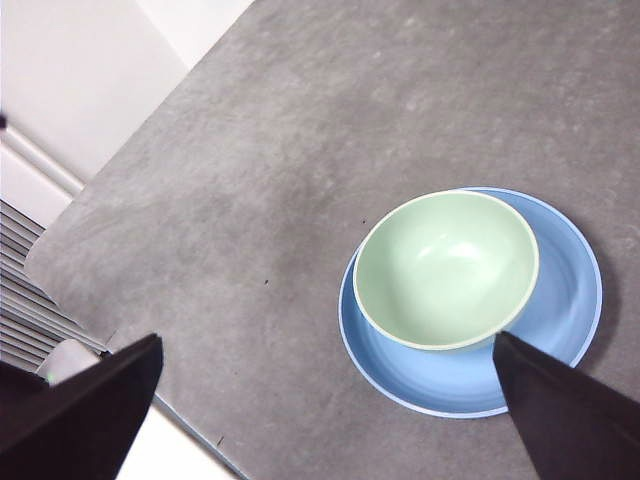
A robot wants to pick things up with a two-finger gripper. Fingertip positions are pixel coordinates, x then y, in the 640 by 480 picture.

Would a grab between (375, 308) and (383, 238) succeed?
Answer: No

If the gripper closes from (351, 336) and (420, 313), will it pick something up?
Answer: Yes

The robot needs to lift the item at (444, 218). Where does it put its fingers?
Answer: [[345, 289], [428, 273]]

